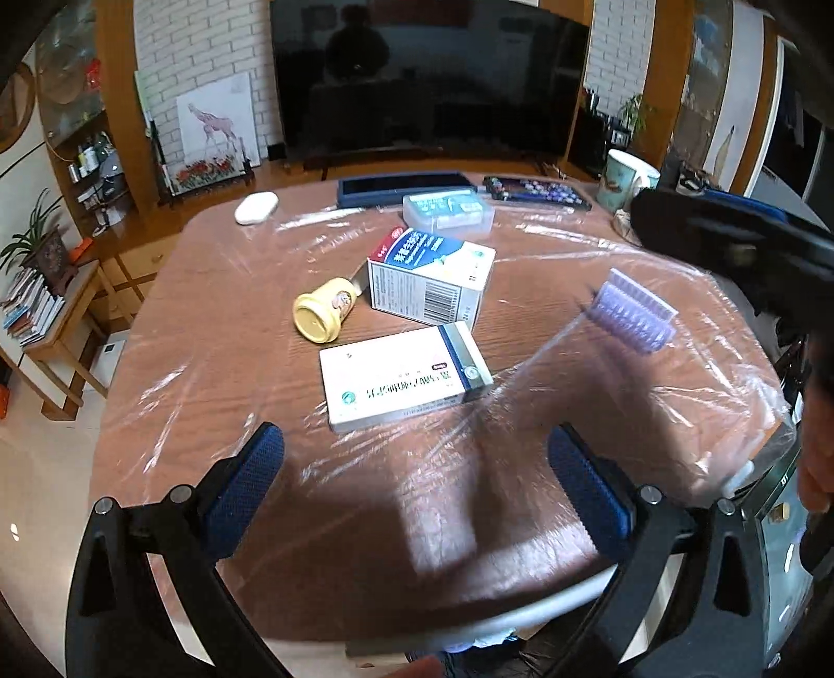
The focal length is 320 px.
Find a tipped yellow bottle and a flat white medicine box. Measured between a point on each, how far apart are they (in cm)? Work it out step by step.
Tipped yellow bottle: pixel (324, 310), depth ≈ 18.7 cm
Flat white medicine box: pixel (402, 375), depth ≈ 17.4 cm
Gap in the image plane ≈ 6.0 cm
Depth gap = 18.7 − 17.4 = 1.3 cm
Straight-line distance = √(gap in the image plane² + depth gap²) = √(6.0² + 1.3²) = 6.1 cm
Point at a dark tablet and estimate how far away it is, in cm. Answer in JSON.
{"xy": [404, 188], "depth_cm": 32.2}
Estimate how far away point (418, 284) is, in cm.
19.6
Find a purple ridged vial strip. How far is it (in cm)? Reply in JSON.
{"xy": [631, 313], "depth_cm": 20.2}
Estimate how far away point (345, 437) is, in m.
0.167
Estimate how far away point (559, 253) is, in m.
0.282
